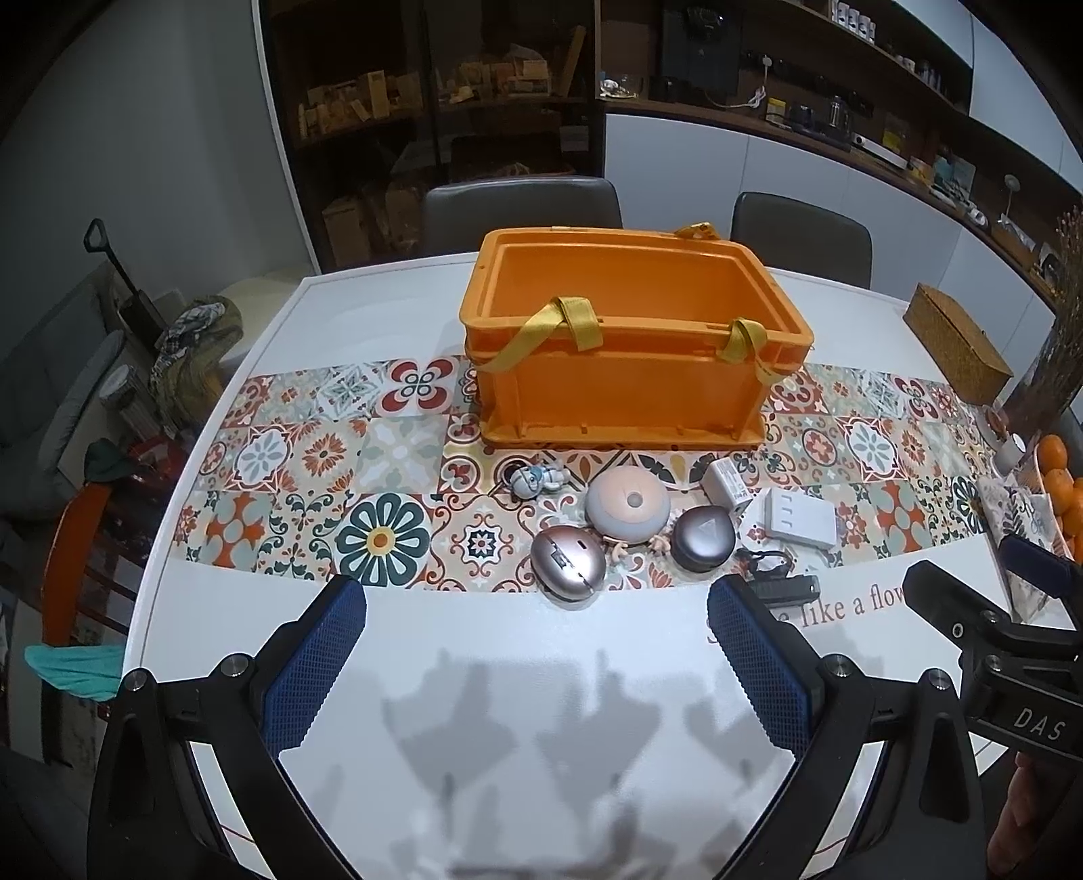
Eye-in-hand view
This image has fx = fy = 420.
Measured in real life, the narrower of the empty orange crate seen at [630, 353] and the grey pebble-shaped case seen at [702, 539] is the grey pebble-shaped case.
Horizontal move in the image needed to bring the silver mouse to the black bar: right.
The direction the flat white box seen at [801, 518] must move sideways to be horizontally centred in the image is left.
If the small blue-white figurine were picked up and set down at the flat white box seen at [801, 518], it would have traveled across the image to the right.
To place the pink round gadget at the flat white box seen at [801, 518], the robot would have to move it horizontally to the right in the image.
